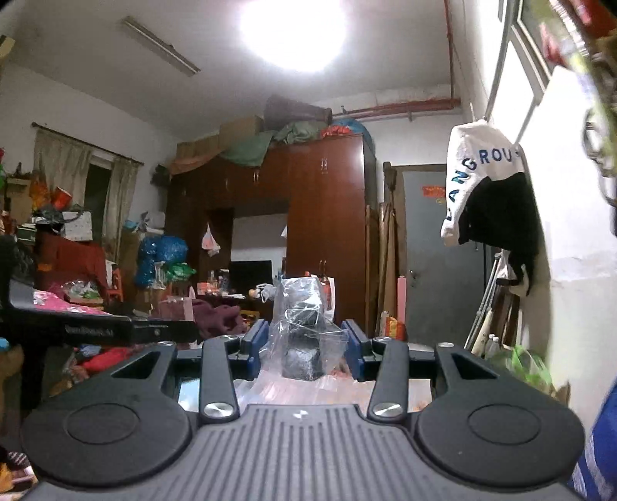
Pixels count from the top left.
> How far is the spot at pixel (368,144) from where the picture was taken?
2.77 m.
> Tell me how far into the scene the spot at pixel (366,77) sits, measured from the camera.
2.68 m.
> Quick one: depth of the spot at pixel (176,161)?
3.62 m.
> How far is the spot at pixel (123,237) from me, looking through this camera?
3.36 m.
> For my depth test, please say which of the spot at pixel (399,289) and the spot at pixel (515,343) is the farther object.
The spot at pixel (399,289).
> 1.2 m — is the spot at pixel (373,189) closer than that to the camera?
No.
